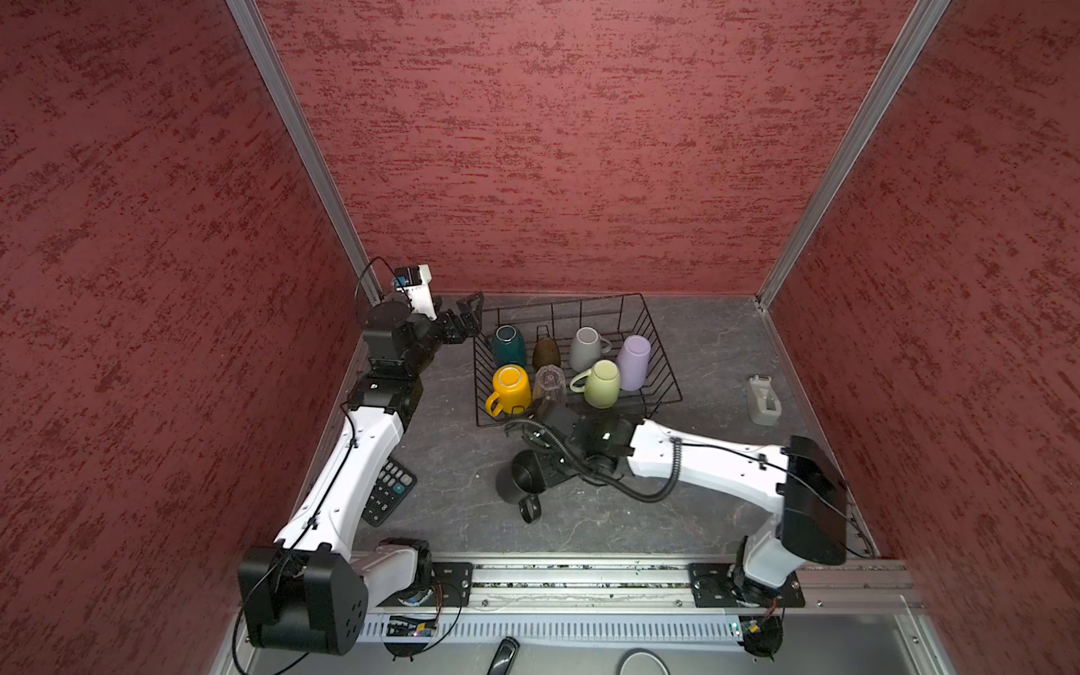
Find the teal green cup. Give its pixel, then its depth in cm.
(508, 345), 95.1 cm
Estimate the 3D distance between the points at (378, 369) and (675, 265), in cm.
89.5
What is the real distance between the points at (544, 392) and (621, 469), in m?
0.395
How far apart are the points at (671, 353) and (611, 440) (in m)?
0.626
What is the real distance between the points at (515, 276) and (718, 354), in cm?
61.8
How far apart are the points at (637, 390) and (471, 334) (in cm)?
49.0
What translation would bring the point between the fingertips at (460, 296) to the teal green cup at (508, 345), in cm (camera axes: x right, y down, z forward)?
6.8, 9.5, 19.2
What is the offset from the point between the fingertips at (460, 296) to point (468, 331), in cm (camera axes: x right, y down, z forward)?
2.8, 6.6, -6.5
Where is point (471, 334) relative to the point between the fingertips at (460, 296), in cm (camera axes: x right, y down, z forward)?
3.3, 7.1, -6.2
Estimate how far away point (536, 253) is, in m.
1.152
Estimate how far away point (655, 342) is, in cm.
100.2
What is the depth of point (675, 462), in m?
0.468
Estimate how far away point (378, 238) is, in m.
1.120
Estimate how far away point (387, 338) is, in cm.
54.0
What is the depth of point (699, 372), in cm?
106.4
